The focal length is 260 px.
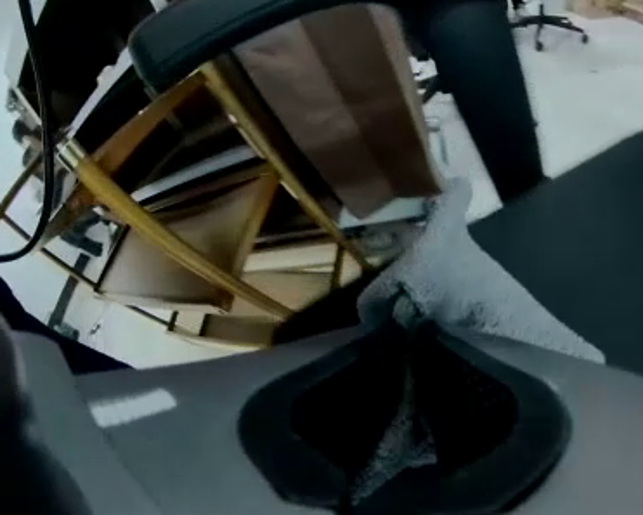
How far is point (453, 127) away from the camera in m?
0.969

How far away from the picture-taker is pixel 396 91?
386 millimetres

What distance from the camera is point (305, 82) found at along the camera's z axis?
1.360ft

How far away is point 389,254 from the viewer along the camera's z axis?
0.697m

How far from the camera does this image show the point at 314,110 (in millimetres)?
455

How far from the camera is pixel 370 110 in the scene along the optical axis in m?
0.441

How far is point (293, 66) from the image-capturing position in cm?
39.2

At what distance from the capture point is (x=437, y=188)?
1.883ft
